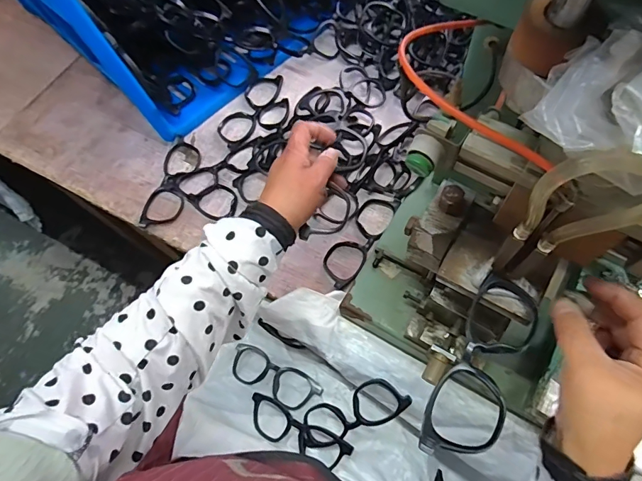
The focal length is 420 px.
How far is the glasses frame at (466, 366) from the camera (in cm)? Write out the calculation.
Edges: (506, 277), (429, 453)
True size ≈ 13.0 cm
Size in the image = √((506 − 429)² + (453 − 277)²) = 192 px
Depth = focal length × true size ÷ size in the image = 420 × 13.0 ÷ 192 = 28.4 cm
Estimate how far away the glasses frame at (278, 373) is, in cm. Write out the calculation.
Edges: (236, 347), (321, 394)
True size ≈ 12.9 cm
Size in the image = √((321 − 236)² + (394 − 347)²) = 97 px
Depth = focal length × true size ÷ size in the image = 420 × 12.9 ÷ 97 = 55.9 cm
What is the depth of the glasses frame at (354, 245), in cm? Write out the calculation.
Edges: (392, 202), (334, 289)
True size ≈ 13.2 cm
Size in the image = √((392 − 334)² + (289 − 202)²) = 105 px
Depth = focal length × true size ÷ size in the image = 420 × 13.2 ÷ 105 = 52.8 cm
